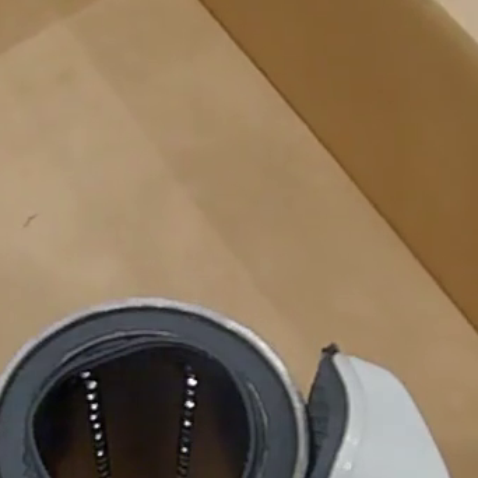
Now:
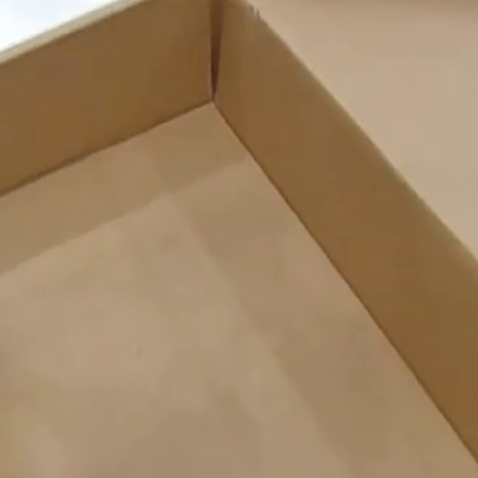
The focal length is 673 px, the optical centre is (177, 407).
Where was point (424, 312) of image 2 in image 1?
[389, 124]
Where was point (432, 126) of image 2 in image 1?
out of view
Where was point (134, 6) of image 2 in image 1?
out of view
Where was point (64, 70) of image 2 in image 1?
out of view
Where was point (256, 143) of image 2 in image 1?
out of view
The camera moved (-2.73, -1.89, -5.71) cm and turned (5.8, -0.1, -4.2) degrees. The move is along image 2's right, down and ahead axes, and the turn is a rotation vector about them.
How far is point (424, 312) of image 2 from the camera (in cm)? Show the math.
Same point in image 1: (389, 124)
Lens distortion: small
With the camera's turn undone = (389, 124) rotated by (-5.8, 0.1, 4.2) degrees = (400, 216)
Disparity in y = 216 - 312 = -96 px
Pixels from centre = 216 - 407 = -191 px
Depth = (focal length * move down - pixels from centre * move ahead) / disparity = (673 * (-1.89) - (-191) * (-5.71)) / (-96) = (-1271.97 - 1090.61) / (-96) = -2362.58 / (-96) = 24.6 cm
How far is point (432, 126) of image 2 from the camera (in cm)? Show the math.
Same point in image 1: out of view, so can't triangulate
Estimated depth ~ 24.5 cm
